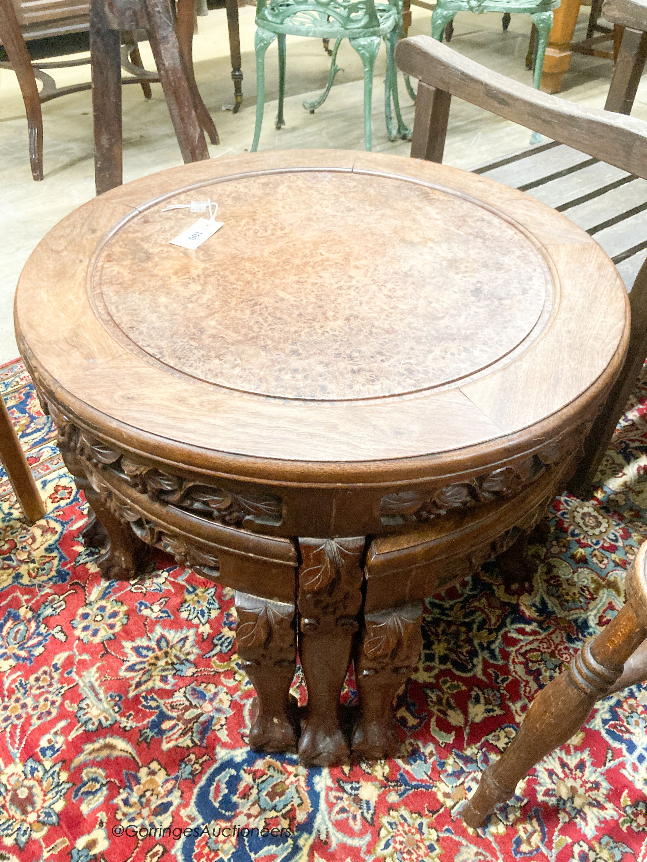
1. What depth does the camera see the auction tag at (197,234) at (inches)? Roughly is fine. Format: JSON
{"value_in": 49}
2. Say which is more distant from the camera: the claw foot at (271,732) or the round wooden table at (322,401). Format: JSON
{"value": "claw foot"}
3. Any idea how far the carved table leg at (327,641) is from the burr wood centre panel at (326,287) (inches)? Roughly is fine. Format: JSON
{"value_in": 17}
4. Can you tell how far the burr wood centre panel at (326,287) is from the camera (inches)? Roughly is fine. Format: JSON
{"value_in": 45}
